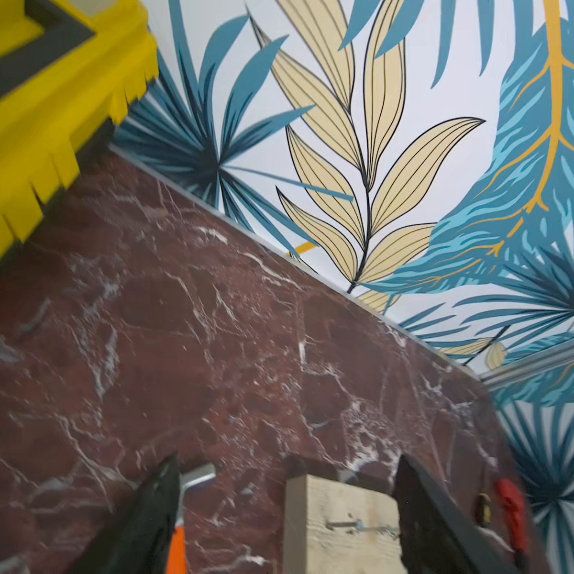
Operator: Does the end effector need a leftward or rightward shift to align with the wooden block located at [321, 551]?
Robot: right
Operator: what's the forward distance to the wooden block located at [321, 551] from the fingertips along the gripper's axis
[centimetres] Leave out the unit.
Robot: 11.0
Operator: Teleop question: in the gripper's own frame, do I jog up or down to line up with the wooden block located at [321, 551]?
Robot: down
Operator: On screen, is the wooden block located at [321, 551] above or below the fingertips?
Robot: below
